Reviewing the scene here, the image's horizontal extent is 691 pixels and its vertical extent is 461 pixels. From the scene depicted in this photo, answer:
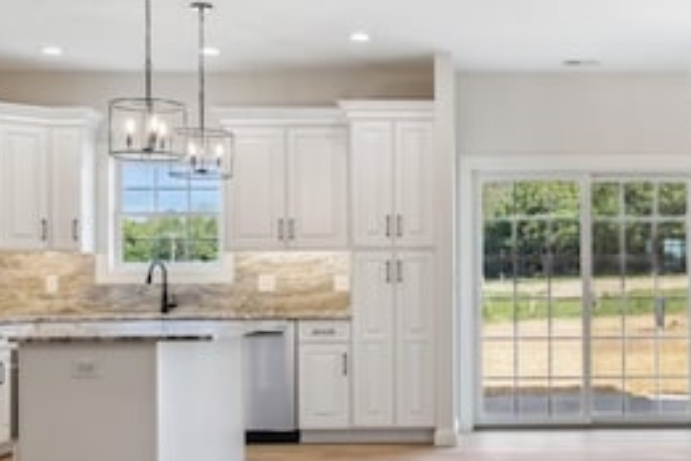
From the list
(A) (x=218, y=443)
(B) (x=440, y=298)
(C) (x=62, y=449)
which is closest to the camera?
(C) (x=62, y=449)

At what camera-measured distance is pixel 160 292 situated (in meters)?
8.10

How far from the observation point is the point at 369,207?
746 cm

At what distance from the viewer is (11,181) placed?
7.73m

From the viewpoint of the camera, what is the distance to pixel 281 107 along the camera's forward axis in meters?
8.01

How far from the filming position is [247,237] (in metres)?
7.84

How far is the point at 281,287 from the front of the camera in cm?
801

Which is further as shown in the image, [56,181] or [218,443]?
[56,181]

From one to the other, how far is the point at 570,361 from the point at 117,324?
11.5ft

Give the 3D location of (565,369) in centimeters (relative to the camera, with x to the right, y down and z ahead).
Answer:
(176, 112, 772)

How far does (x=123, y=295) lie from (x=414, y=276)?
2.36 meters

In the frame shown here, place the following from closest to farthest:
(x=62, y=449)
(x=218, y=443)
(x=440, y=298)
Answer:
1. (x=62, y=449)
2. (x=218, y=443)
3. (x=440, y=298)

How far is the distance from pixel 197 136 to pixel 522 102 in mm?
2845

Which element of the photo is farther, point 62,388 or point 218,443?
point 218,443

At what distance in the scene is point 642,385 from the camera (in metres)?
7.67

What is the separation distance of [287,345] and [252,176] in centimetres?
135

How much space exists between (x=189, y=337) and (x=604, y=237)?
12.8 ft

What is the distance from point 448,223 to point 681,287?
206 centimetres

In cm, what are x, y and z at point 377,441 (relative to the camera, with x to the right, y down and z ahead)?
(25, 157, 737)

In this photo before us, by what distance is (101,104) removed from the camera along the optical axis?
8277mm

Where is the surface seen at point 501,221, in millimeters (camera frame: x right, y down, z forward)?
(1260, -75, 7846)

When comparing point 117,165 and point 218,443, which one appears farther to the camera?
point 117,165

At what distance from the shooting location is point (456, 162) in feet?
25.1
